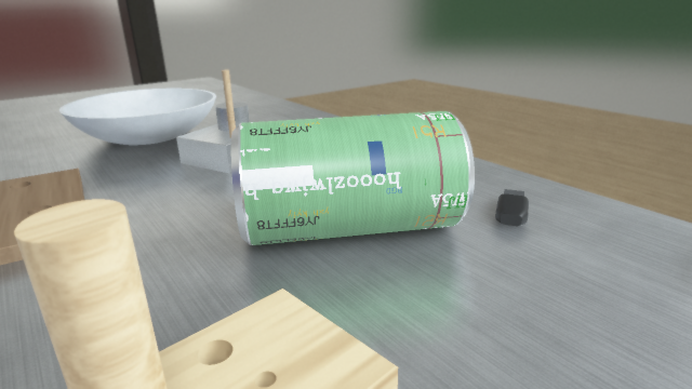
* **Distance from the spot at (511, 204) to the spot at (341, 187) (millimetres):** 112
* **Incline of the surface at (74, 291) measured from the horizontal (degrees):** 90
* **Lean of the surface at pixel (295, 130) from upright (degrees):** 73
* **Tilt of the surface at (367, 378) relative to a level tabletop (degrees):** 0
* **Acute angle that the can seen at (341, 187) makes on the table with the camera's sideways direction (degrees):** 9
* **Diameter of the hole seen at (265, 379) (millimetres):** 6
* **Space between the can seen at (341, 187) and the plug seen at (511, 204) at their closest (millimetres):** 25
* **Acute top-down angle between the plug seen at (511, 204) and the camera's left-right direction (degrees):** 69
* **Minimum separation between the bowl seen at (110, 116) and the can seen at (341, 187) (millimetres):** 166
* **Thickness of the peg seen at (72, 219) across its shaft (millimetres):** 17
